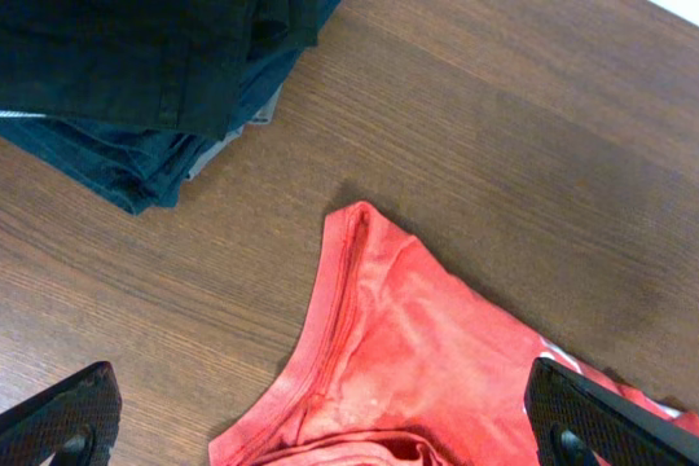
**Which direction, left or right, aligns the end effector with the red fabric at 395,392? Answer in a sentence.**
With the gripper as reference, the red fabric at 395,392 sits to the right.

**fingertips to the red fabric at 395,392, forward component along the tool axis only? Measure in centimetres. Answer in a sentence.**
Projected onto the approach axis, the distance from the fingertips to the red fabric at 395,392 comes to 14.9 centimetres.

